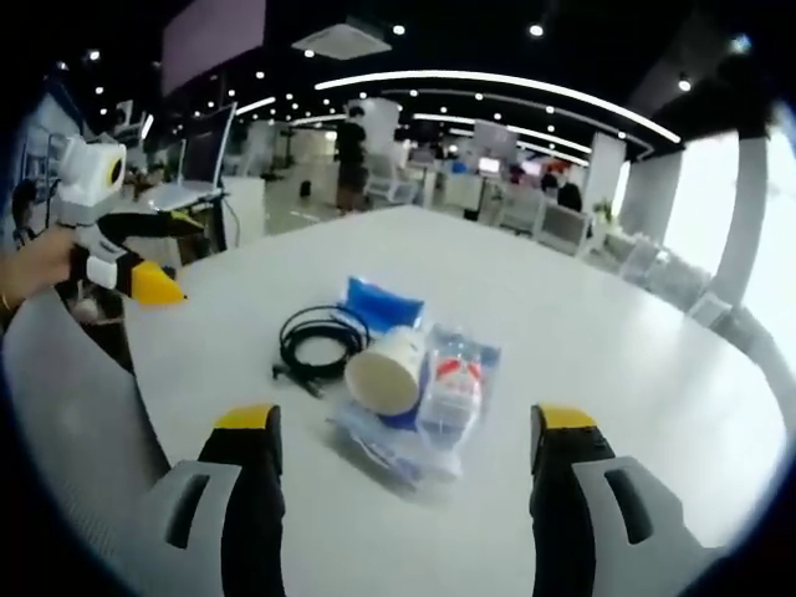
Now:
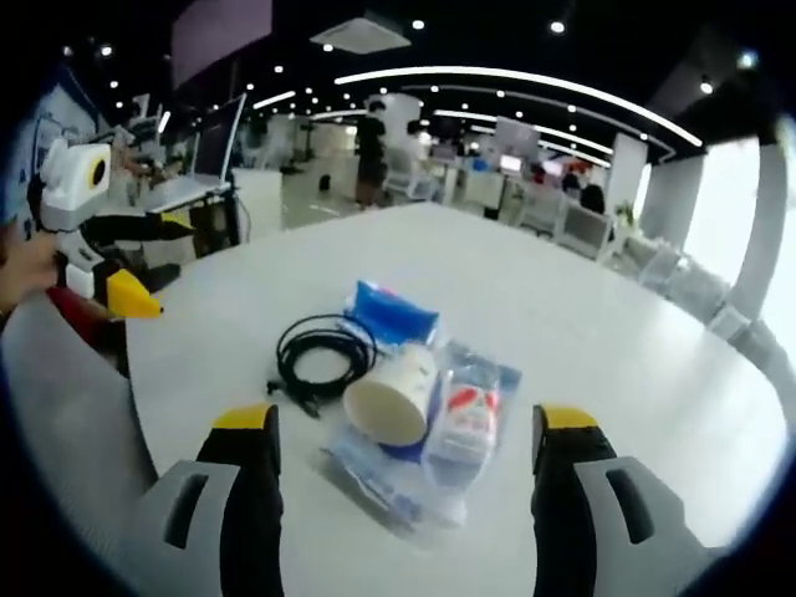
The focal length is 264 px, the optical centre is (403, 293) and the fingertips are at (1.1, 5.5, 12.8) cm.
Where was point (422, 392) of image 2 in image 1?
[413, 364]
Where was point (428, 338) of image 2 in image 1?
[415, 324]
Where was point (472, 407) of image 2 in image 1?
[457, 374]
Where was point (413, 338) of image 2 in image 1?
[402, 324]
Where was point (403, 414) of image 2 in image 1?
[399, 382]
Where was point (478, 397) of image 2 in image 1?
[462, 366]
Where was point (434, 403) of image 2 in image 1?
[424, 376]
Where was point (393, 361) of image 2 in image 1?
[386, 341]
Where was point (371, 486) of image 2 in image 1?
[374, 450]
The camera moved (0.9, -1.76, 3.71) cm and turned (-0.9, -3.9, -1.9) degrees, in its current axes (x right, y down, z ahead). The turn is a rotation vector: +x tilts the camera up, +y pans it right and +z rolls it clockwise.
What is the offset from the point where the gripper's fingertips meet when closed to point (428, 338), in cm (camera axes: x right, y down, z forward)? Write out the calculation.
Match in image 1: (415, 324)
Lens distortion: too large to triangulate
Depth by eye: about 32.6 cm
Right of the camera = (x - centre x) * depth / focal length = (428 - 403) * 32.6 / 264 = 3.1 cm
Down from the camera = (y - centre y) * depth / focal length = (338 - 293) * 32.6 / 264 = 5.6 cm
From the fingertips = (right, down, depth) - fingertips = (3.1, 5.6, 32.6) - (1.1, 5.5, 12.8) = (2.0, 0.1, 19.8) cm
Would closing now pinch that exact spot? no
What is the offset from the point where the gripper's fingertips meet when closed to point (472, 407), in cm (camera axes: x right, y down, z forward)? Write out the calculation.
Match in image 1: (457, 374)
Lens distortion: too large to triangulate
Depth by eye: about 18.7 cm
Right of the camera: about 5.3 cm
Down from the camera: about 8.9 cm
From the fingertips = (right, down, depth) - fingertips = (5.3, 8.9, 18.7) - (1.1, 5.5, 12.8) = (4.2, 3.4, 5.9) cm
Would closing now pinch that exact spot? no
